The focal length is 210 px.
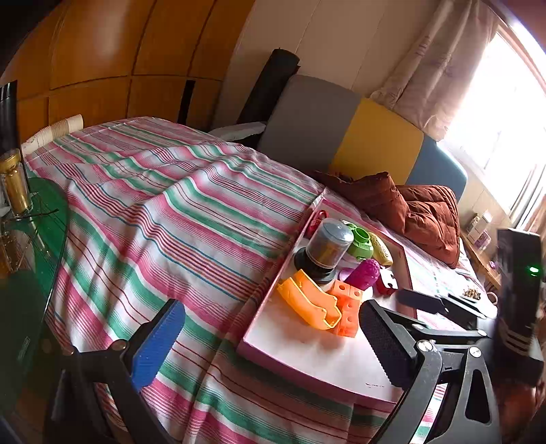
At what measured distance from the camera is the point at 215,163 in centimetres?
39.0

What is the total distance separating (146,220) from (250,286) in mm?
150

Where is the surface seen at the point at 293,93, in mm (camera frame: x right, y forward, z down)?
(112, 868, -732)

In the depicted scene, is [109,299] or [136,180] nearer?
[109,299]

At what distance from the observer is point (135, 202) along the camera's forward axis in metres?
0.25

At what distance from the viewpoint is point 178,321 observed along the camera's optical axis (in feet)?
0.32

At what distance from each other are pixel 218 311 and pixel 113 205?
213 millimetres

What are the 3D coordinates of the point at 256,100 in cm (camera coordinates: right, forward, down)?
(-8.0, 97.1, -75.8)

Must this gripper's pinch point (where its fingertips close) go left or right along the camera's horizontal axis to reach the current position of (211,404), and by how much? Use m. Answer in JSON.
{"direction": "left", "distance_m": 0.043}

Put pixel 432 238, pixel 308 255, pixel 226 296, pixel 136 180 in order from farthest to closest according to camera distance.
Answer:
pixel 432 238
pixel 136 180
pixel 308 255
pixel 226 296

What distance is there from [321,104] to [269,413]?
1104mm

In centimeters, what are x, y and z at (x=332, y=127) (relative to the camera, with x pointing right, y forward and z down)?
(29.6, 87.2, -53.5)

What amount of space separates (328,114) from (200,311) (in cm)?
101.2

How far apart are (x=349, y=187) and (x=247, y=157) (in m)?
0.26

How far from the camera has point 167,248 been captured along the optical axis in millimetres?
217

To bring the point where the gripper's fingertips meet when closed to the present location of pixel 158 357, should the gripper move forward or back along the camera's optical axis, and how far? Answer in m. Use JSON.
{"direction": "back", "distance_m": 0.057}

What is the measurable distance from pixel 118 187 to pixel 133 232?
12.8cm

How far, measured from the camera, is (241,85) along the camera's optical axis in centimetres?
110.6

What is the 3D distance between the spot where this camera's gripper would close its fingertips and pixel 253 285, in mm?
93

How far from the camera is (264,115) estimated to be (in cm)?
99.1

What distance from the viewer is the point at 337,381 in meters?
0.16

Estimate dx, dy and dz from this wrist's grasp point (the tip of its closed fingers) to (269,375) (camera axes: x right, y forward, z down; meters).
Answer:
(-0.001, 0.017, 0.079)

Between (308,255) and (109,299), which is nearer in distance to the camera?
(109,299)

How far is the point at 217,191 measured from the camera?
1.098 ft

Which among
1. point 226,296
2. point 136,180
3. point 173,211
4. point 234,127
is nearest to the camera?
point 226,296

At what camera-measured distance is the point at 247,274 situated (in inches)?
9.05

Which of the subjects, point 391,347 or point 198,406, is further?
point 198,406
